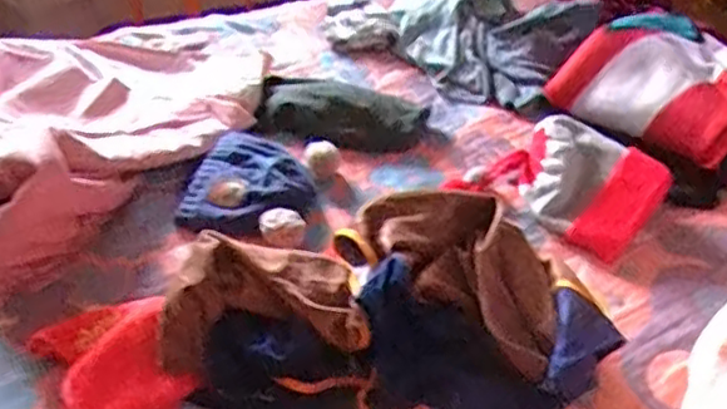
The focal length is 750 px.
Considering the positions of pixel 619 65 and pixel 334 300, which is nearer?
pixel 334 300

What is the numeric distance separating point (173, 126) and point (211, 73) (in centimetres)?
14.6

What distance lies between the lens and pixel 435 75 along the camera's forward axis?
113.3cm

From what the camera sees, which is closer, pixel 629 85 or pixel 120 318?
pixel 120 318

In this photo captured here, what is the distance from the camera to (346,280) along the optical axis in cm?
71.2

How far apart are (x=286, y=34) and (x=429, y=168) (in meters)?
0.390

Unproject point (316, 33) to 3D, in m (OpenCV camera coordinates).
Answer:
(-0.079, -0.289, 1.270)

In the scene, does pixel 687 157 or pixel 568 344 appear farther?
pixel 687 157

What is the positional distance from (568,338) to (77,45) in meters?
0.900

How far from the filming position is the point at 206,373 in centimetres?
67.7

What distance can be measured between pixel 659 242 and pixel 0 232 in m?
0.721

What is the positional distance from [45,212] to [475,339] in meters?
0.455

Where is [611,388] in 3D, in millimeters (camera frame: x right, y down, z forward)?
(235, 174, 706)

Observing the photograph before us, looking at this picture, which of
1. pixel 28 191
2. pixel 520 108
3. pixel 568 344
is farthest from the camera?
pixel 520 108

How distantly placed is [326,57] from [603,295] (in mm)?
598

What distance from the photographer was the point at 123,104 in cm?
106.5

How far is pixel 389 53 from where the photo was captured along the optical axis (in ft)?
3.862

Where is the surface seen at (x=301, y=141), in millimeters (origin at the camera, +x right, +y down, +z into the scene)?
(-80, -82, 968)

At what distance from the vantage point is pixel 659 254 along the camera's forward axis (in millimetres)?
846

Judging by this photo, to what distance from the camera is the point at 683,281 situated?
82.1cm

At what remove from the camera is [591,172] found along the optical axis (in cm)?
87.0

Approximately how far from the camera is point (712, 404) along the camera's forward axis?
0.628 meters

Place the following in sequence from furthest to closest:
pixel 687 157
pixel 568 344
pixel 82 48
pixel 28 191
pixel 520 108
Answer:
pixel 82 48 > pixel 520 108 > pixel 687 157 > pixel 28 191 > pixel 568 344
